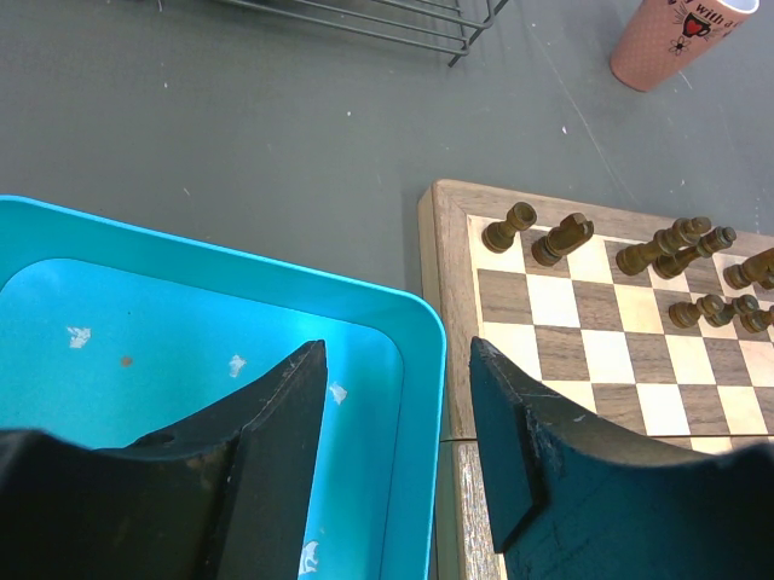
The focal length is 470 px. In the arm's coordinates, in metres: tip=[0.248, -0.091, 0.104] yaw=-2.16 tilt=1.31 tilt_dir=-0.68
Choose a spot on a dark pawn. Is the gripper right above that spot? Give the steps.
Dark pawn: pixel (668, 266)
Where the gripper would land: (336, 403)
Offset right in the picture ≈ 0.197 m
Offset up in the picture ≈ 0.091 m
Picture right, in the arm's axes = (cos(yaw), sin(yaw)) = (cos(-2.16), sin(-2.16)) = (-0.556, -0.831)
Picture up, in the arm's axes = (-sin(yaw), cos(yaw)) = (0.831, -0.556)
Move = offset right × picture right + offset up × picture up = 0.197 × (-0.556, -0.831) + 0.091 × (0.831, -0.556) = (-0.034, -0.214) m
Goal = tip + move = (0.248, -0.091) + (-0.034, -0.214) = (0.214, -0.305) m
Length of the move = √((-0.034)² + (-0.214)²) = 0.217 m
Lined up (within 0.02 m)? 0.217 ≥ 0.02, so no
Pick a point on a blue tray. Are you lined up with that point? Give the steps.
Blue tray: pixel (133, 326)
Where the gripper would land: (336, 403)
Offset right in the picture ≈ -0.095 m
Offset up in the picture ≈ 0.028 m
Picture right, in the arm's axes = (cos(yaw), sin(yaw)) = (cos(-2.16), sin(-2.16)) = (-0.556, -0.831)
Picture up, in the arm's axes = (-sin(yaw), cos(yaw)) = (0.831, -0.556)
Move = offset right × picture right + offset up × picture up = -0.095 × (-0.556, -0.831) + 0.028 × (0.831, -0.556) = (0.076, 0.063) m
Goal = tip + move = (0.248, -0.091) + (0.076, 0.063) = (0.324, -0.028) m
Length of the move = √(0.076² + 0.063²) = 0.099 m
Lined up (within 0.02 m)? 0.099 ≥ 0.02, so no
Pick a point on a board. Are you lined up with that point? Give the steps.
Board: pixel (584, 326)
Where the gripper would land: (336, 403)
Offset right in the picture ≈ 0.133 m
Offset up in the picture ≈ 0.046 m
Picture right, in the arm's axes = (cos(yaw), sin(yaw)) = (cos(-2.16), sin(-2.16)) = (-0.556, -0.831)
Picture up, in the arm's axes = (-sin(yaw), cos(yaw)) = (0.831, -0.556)
Move = offset right × picture right + offset up × picture up = 0.133 × (-0.556, -0.831) + 0.046 × (0.831, -0.556) = (-0.036, -0.136) m
Goal = tip + move = (0.248, -0.091) + (-0.036, -0.136) = (0.212, -0.227) m
Length of the move = √((-0.036)² + (-0.136)²) = 0.141 m
Lined up (within 0.02 m)? 0.141 ≥ 0.02, so no
